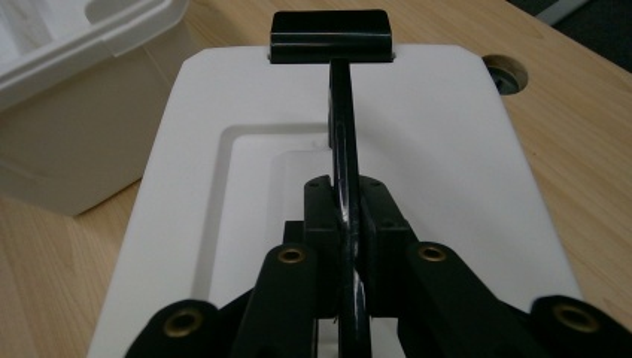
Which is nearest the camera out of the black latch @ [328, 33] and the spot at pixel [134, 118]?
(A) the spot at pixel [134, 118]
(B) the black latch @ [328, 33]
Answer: B
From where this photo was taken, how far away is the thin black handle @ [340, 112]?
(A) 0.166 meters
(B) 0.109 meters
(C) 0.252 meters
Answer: B
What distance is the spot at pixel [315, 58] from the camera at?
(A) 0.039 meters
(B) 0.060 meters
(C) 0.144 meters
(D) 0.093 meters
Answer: C
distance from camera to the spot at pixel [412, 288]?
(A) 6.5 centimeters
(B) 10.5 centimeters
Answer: A
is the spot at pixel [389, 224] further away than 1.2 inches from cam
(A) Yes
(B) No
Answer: A
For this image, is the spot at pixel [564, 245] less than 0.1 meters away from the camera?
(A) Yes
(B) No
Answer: B
